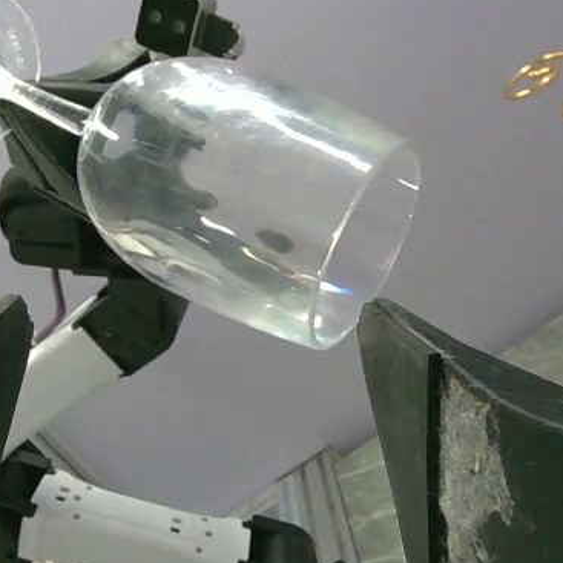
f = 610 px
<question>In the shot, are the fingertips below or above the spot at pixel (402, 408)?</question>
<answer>Above</answer>
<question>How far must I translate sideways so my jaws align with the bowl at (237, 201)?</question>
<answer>Right: 0.008 metres</answer>
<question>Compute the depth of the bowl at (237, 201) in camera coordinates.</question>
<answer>About 0.148 metres</answer>
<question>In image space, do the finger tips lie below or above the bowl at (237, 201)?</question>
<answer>Below</answer>
